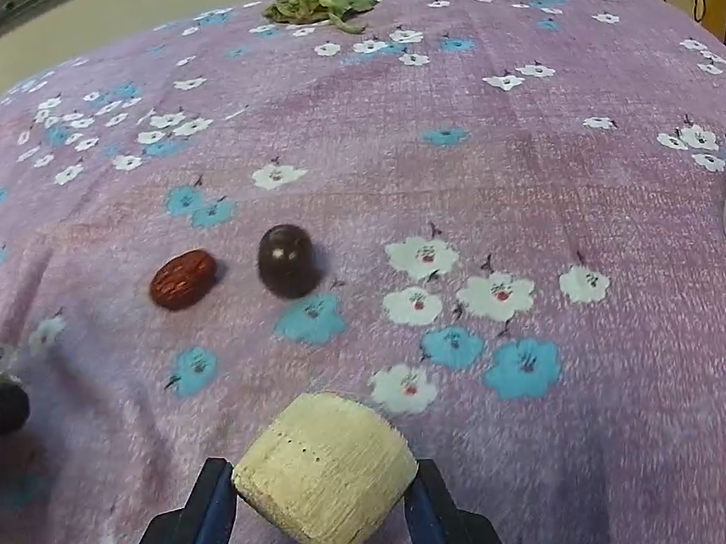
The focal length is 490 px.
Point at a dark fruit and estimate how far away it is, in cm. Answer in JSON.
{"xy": [289, 271], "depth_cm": 17.5}
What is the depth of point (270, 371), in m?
0.169
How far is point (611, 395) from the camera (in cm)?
13.5
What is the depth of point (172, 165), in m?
0.268
